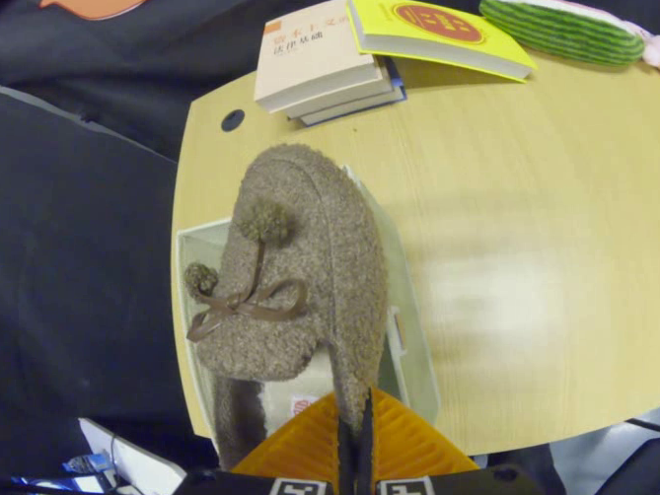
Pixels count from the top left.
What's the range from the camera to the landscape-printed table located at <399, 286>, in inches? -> I don't see any landscape-printed table in this image.
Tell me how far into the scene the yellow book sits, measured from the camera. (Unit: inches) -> Maybe 11.9 in.
